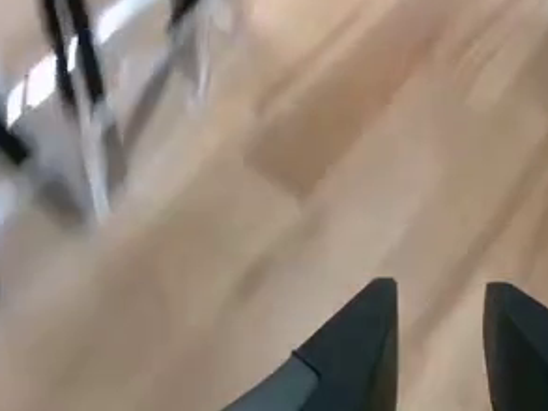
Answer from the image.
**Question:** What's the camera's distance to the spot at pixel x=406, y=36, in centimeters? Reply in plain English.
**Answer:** The estimated depth of the spot at pixel x=406, y=36 from the camera is 32.5 cm.

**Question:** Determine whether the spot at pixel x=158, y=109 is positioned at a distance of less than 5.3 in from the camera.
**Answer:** No

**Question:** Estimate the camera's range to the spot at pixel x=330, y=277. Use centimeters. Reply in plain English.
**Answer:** Looking through the camera, the spot at pixel x=330, y=277 is about 27.1 cm away.

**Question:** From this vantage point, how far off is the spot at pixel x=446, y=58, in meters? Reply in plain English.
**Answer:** Seen from the camera, the spot at pixel x=446, y=58 lies at a depth of 0.324 m.

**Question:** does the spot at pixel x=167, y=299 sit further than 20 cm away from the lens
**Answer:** Yes

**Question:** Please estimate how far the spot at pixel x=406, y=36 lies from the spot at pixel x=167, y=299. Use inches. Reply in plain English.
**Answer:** Between the spot at pixel x=406, y=36 and the spot at pixel x=167, y=299, the distance is 7.3 in.

